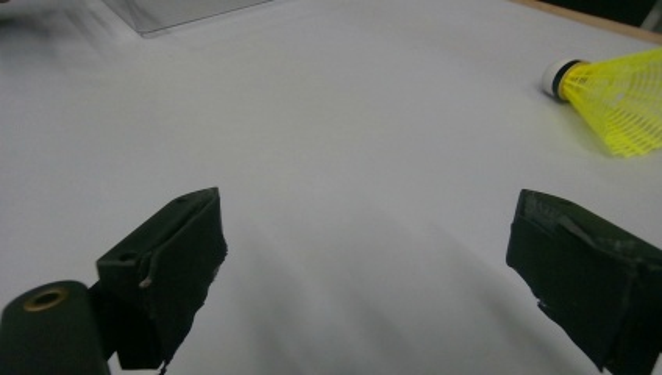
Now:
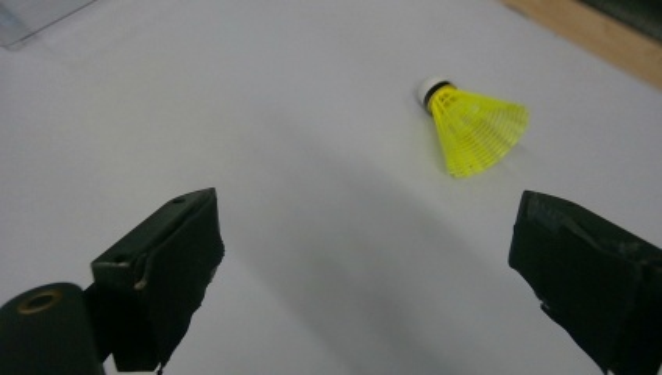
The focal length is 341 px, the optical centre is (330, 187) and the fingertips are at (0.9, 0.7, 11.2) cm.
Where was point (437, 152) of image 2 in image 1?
[584, 134]
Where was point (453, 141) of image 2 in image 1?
[605, 115]
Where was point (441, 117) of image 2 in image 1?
[579, 96]
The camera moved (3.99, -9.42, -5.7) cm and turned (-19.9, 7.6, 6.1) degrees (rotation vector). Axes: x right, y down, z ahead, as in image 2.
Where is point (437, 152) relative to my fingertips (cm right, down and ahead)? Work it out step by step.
Same point in image 1: (584, 134)
Lens distortion: small
Corrected for the turn = (584, 134) rotated by (19.9, -7.6, -6.1) degrees = (534, -16)
Parallax in y = -16 - 152 = -168 px
Pixels from centre = -16 - 187 = -203 px
Depth = (focal length × move down - pixels from centre × move ahead) / parallax = (341 × (-9.42) - (-203) × (-5.7)) / (-168) = (-3212.22 - 1157.1) / (-168) = -4369.32 / (-168) = 26.0 cm
Right of the camera = (x - centre x) × depth / focal length = (437 - 330) × 26.0 / 341 = 8.2 cm
Down from the camera = (y - centre y) × depth / focal length = (152 - 187) × 26.0 / 341 = -2.7 cm
Offset = (right, down, depth) - fingertips = (8.2, -2.7, 26.0) - (0.9, 0.7, 11.2) = (7.3, -3.4, 14.8) cm
Between the fingers? no
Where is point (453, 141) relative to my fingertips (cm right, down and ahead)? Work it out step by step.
Same point in image 1: (605, 115)
Lens distortion: small
Corrected for the turn = (605, 115) rotated by (19.9, -7.6, -6.1) degrees = (557, -40)
Parallax in y = -40 - 141 = -181 px
Pixels from centre = -40 - 187 = -227 px
Depth = (focal length × move down - pixels from centre × move ahead) / parallax = (341 × (-9.42) - (-227) × (-5.7)) / (-181) = (-3212.22 - 1293.9) / (-181) = -4506.12 / (-181) = 24.9 cm
Right of the camera = (x - centre x) × depth / focal length = (453 - 330) × 24.9 / 341 = 9.0 cm
Down from the camera = (y - centre y) × depth / focal length = (141 - 187) × 24.9 / 341 = -3.4 cm
Offset = (right, down, depth) - fingertips = (9.0, -3.4, 24.9) - (0.9, 0.7, 11.2) = (8.1, -4.1, 13.7) cm
Between the fingers? no
